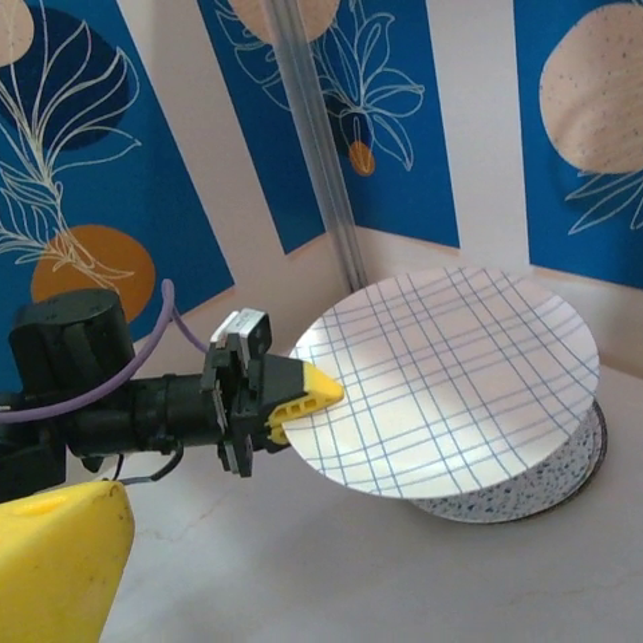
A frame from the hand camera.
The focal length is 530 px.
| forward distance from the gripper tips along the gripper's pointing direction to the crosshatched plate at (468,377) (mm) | 275 |
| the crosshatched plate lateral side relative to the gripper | right |
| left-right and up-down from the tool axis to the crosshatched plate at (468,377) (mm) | right by 60 and down by 148 |
